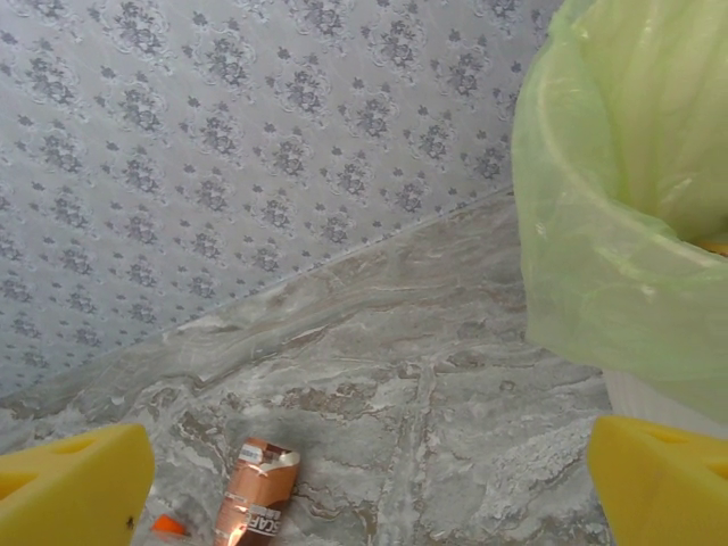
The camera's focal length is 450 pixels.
Question: depth from camera for pixel (166, 339)
Report lengths in mm. Tell me briefly.
Answer: Depth: 700 mm.

Question: depth from camera for the brown-labelled bottle at (256, 507)
Report lengths in mm. Tell me briefly.
Answer: Depth: 397 mm.

Question: depth from camera for pixel (93, 196)
Report lengths in mm. Tell me briefly.
Answer: Depth: 560 mm.

Question: depth from camera for pixel (294, 461)
Report lengths in mm. Tell me briefly.
Answer: Depth: 428 mm.

Question: depth from camera for pixel (35, 413)
Report lengths in mm. Tell me briefly.
Answer: Depth: 717 mm.

